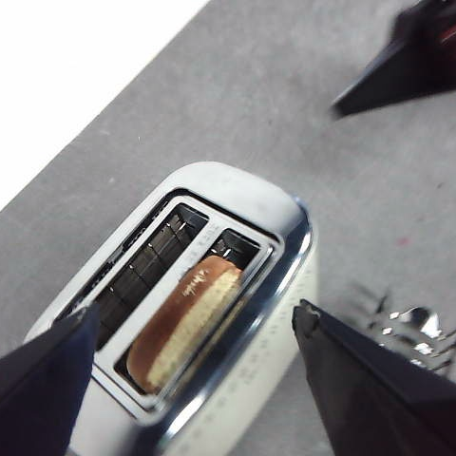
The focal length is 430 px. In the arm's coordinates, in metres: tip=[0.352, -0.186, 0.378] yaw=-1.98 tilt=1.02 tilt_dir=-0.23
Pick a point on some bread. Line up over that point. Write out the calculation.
Bread: at (171, 332)
Going straight down, the gripper lands: below the picture
Offset right in the picture ≈ -0.070 m
Offset up in the picture ≈ 0.076 m
Picture right, in the arm's axes = (cos(yaw), sin(yaw)) = (cos(-1.98), sin(-1.98)) = (-0.398, -0.917)
Picture up, in the arm's axes = (-sin(yaw), cos(yaw)) = (0.917, -0.398)
Move = offset right × picture right + offset up × picture up = -0.070 × (-0.398, -0.917) + 0.076 × (0.917, -0.398) = (0.098, 0.034) m
Target = tip + move = (0.352, -0.186) + (0.098, 0.034) = (0.450, -0.152) m
Length of the move = √(0.098² + 0.034²) = 0.104 m
Already lined up (within 0.02 m)? 0.104 ≥ 0.02, so no
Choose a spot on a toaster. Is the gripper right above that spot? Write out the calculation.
Toaster: at (291, 213)
Going straight down, the gripper lands: below the picture
Offset right in the picture ≈ 0.028 m
Offset up in the picture ≈ 0.169 m
Picture right, in the arm's axes = (cos(yaw), sin(yaw)) = (cos(-1.98), sin(-1.98)) = (-0.398, -0.917)
Picture up, in the arm's axes = (-sin(yaw), cos(yaw)) = (0.917, -0.398)
Move = offset right × picture right + offset up × picture up = 0.028 × (-0.398, -0.917) + 0.169 × (0.917, -0.398) = (0.144, -0.093) m
Target = tip + move = (0.352, -0.186) + (0.144, -0.093) = (0.496, -0.279) m
Length of the move = √(0.144² + (-0.093)²) = 0.171 m
Lined up (within 0.02 m)? 0.171 ≥ 0.02, so no
